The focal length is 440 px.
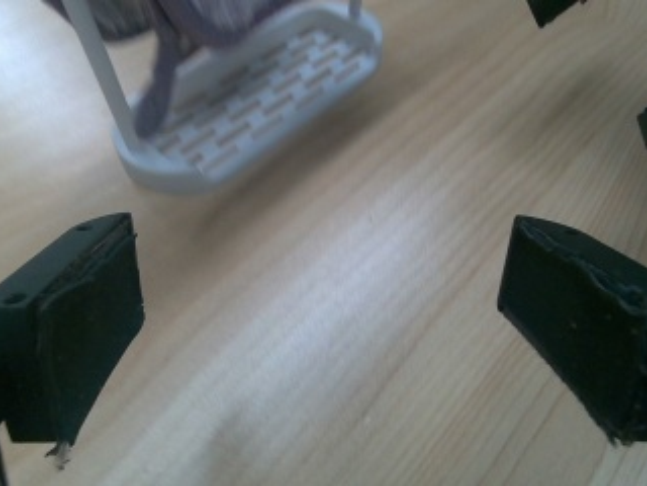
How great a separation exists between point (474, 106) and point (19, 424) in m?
0.247

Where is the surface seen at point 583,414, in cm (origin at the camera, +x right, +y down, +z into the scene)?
(9.1, 6.0, 16.0)

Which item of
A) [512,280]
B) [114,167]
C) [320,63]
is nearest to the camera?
[512,280]

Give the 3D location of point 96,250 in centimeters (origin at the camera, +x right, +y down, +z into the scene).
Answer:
(-4.4, 0.1, 8.1)

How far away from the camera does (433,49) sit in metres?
0.274

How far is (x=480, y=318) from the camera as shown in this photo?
0.177m

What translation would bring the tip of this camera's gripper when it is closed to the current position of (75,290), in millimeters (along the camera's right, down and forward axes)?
(-44, 6, -41)

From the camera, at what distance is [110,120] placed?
227 millimetres

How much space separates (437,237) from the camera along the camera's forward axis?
0.647ft

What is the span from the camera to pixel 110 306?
0.083 metres

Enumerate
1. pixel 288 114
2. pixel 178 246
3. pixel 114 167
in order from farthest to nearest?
1. pixel 288 114
2. pixel 114 167
3. pixel 178 246

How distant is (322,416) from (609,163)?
0.624ft

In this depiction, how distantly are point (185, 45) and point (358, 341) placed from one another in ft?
0.402

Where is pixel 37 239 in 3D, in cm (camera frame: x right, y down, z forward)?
(-12.6, -0.1, 18.5)

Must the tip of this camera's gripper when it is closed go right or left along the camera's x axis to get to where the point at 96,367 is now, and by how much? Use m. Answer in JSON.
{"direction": "left", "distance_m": 0.044}

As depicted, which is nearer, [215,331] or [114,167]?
[215,331]

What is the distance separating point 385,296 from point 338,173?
68mm

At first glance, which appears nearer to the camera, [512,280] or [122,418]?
[512,280]

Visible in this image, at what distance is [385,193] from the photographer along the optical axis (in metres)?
0.209

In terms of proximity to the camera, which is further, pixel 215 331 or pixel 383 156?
pixel 383 156

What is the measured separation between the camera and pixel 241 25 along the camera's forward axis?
0.153 meters

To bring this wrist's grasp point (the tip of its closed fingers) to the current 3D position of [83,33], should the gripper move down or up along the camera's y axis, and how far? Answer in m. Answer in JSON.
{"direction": "up", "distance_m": 0.075}

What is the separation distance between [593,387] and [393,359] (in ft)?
0.305

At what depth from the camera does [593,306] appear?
76 millimetres

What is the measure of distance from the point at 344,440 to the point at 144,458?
67 millimetres

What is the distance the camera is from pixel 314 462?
14.5cm

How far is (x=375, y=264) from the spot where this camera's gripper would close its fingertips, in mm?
79
